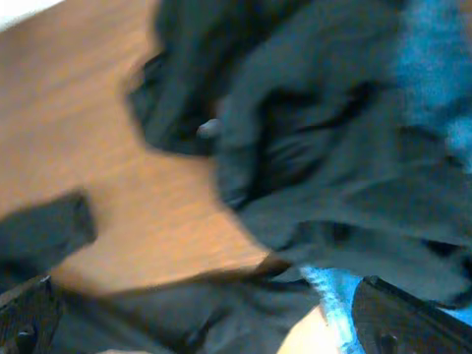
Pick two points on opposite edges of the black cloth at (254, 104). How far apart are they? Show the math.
Actual span: about 32.9 cm
Edge pixels: (143, 72), (459, 164)
Span in pixels = sqrt((459 - 143)^2 + (164 - 72)^2) = 329 px
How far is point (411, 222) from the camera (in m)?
0.25
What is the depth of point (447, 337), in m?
0.06
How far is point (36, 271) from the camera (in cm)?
42.8
